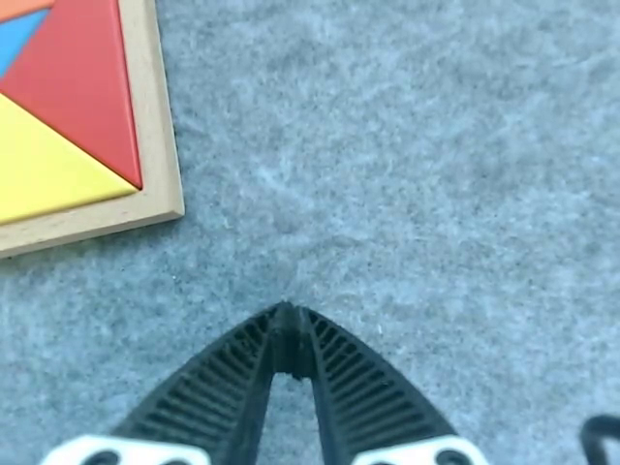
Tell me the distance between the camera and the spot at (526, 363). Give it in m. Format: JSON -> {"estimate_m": 0.125}
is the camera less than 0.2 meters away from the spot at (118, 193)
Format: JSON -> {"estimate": true}
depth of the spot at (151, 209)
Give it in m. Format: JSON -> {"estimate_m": 0.138}
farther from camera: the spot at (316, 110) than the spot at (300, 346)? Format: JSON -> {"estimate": true}
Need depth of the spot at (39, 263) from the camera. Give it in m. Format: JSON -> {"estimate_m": 0.150}
